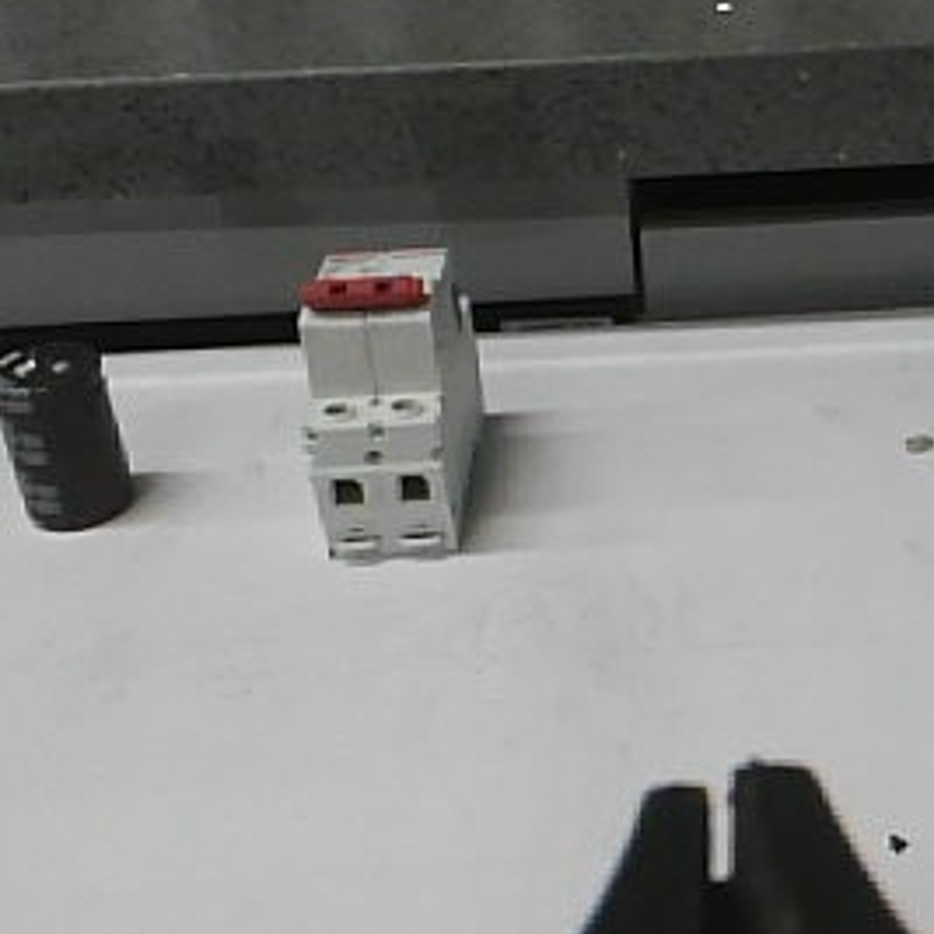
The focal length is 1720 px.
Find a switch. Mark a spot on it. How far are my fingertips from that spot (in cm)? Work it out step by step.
Where the fingertips would meet: at (760, 911), depth ≈ 11.7 cm
Switch: at (390, 407), depth ≈ 45.1 cm
Forward = object depth − fingertip depth = 45.1 − 11.7 = 33.4 cm
Right of the fingertips ≈ -8.8 cm
Down from the fingertips ≈ -4.0 cm
Distance = √(forward² + right² + down²) = √(33.4² + (-8.8)² + (-4.0)²) = 34.8 cm
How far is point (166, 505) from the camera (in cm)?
49.9
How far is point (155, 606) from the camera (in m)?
0.455
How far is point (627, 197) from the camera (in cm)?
56.2
